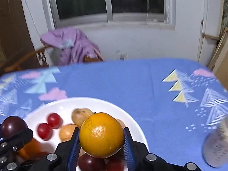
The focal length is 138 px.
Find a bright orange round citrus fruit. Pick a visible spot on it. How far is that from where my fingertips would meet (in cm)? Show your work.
Where the fingertips would meet: at (103, 134), depth ≈ 12.9 cm
Bright orange round citrus fruit: at (101, 134), depth ≈ 10.1 cm
Forward = object depth - fingertip depth = 10.1 - 12.9 = -2.8 cm
Right of the fingertips ≈ -0.1 cm
Down from the fingertips ≈ -0.8 cm
Total distance = sqrt(forward^2 + right^2 + down^2) = sqrt((-2.8)^2 + (-0.1)^2 + (-0.8)^2) = 2.9 cm
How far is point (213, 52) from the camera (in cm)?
100.2
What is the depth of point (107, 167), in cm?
17.7
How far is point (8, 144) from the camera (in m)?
0.110
